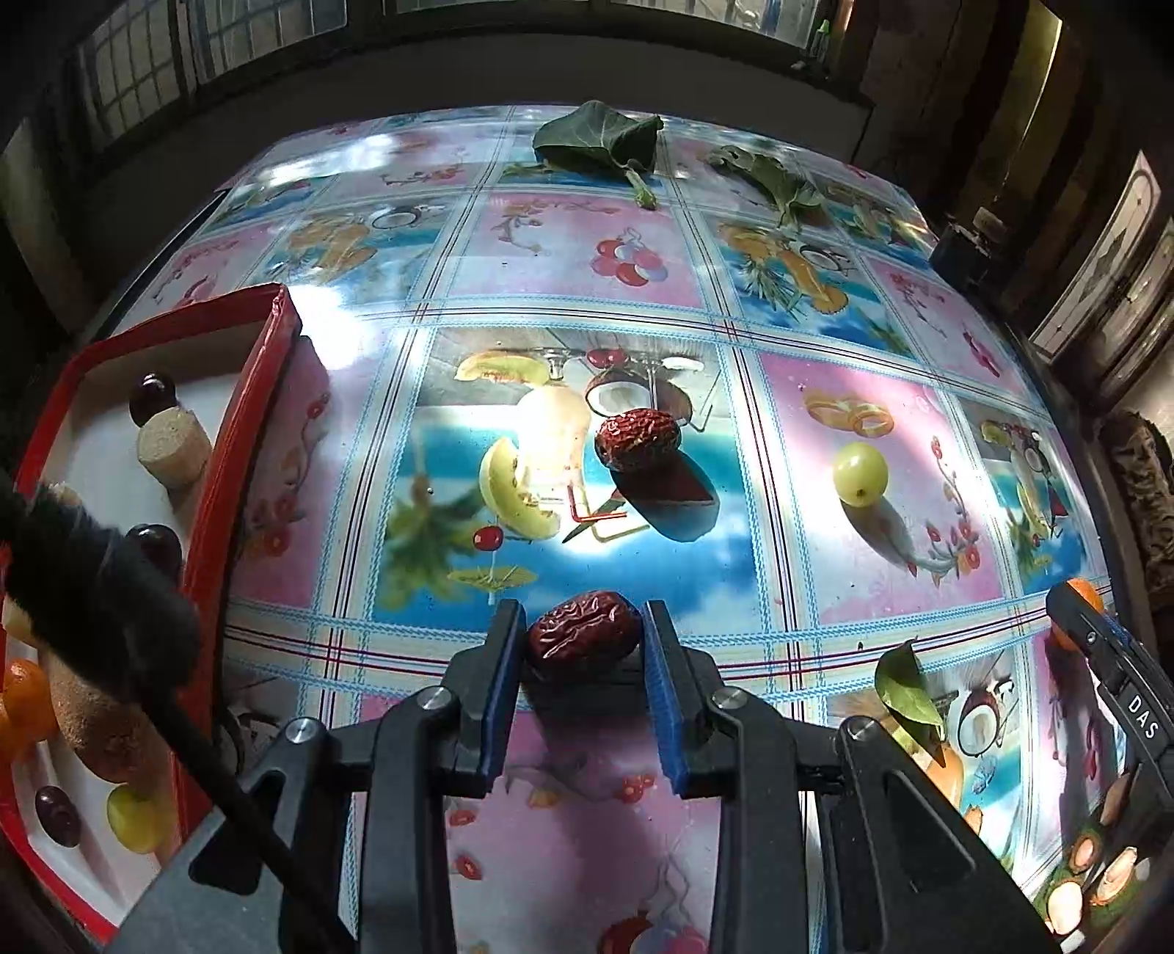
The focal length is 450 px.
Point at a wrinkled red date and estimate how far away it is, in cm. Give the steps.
Pixel: (637, 439)
Edge pixels: (595, 446), (679, 432)
Size in the image = √((679 − 595)² + (446 − 432)²) = 85 px
Actual size ≈ 2.9 cm
Distance = focal length × actual size ÷ size in the image = 450 × 2.9 ÷ 85 = 15.4 cm
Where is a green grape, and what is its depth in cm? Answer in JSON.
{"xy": [858, 468], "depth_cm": 14.4}
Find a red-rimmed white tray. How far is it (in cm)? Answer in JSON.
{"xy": [226, 349], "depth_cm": 16.6}
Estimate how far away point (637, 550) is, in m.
0.142
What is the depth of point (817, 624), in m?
0.134
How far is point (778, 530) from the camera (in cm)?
15.0
